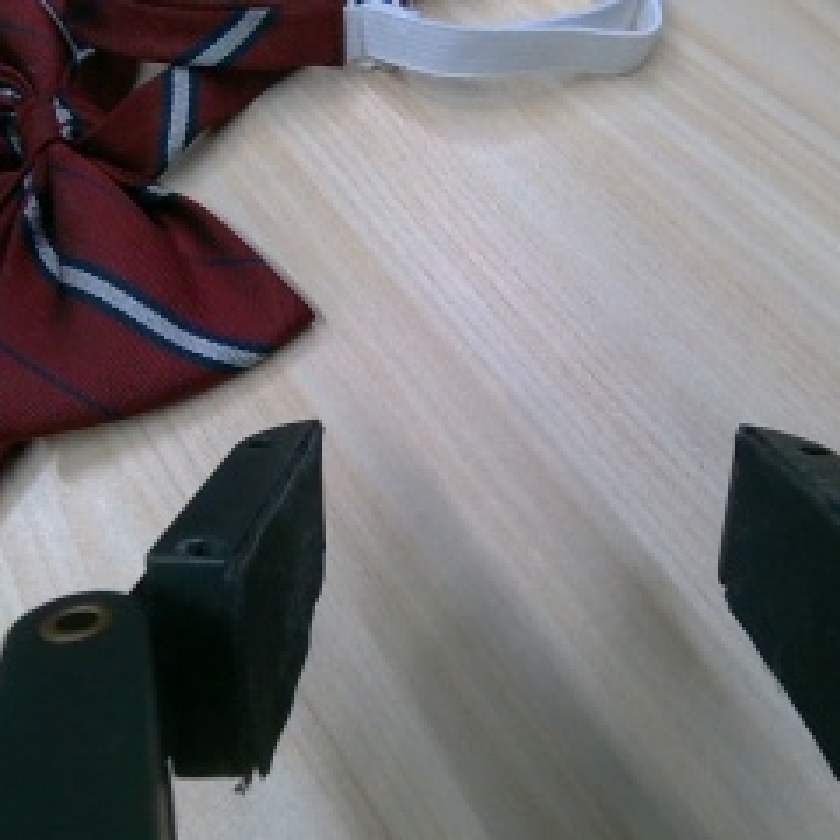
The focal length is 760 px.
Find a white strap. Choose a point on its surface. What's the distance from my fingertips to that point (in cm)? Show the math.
Where the fingertips would meet: at (510, 478), depth: about 11.2 cm
White strap: at (596, 43), depth: about 16.2 cm
Ahead = object depth - fingertip depth = 16.2 - 11.2 = 5.0 cm
Right of the fingertips: about 2.3 cm
Down from the fingertips: about -8.9 cm
Total distance = sqrt(ahead^2 + right^2 + down^2) = sqrt(5.0^2 + 2.3^2 + (-8.9)^2) = 10.5 cm
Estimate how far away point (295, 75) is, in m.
0.17
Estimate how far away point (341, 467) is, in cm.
13.6
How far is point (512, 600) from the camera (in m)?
0.13
